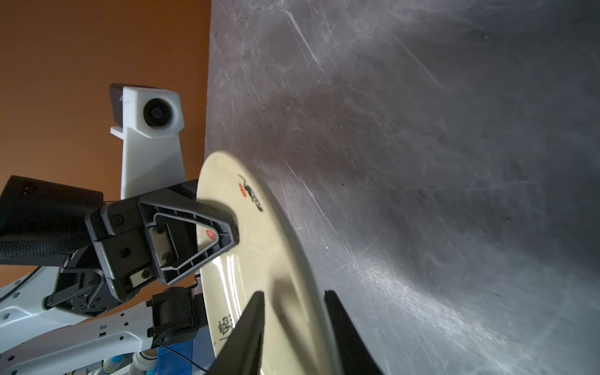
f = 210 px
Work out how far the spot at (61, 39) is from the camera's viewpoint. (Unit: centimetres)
That's 46.9 centimetres.
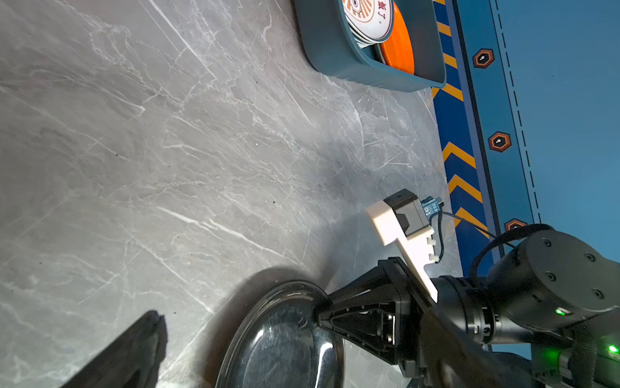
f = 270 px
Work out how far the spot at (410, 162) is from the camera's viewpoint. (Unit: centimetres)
That's 52.0 centimetres.
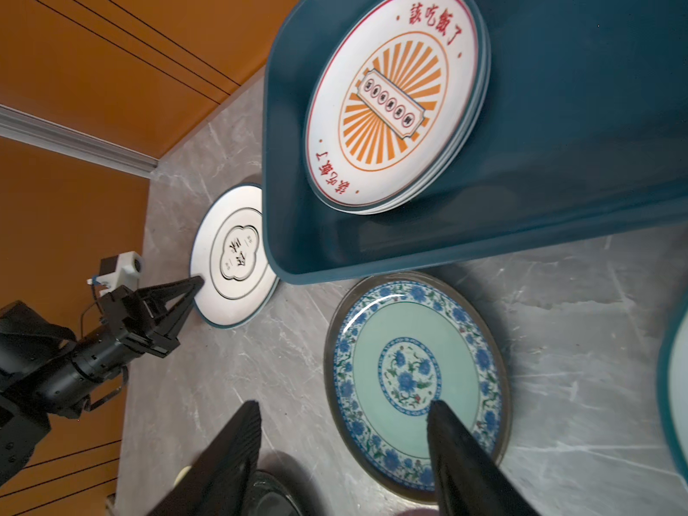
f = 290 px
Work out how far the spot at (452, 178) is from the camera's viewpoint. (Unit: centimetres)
That's 22.3 centimetres.
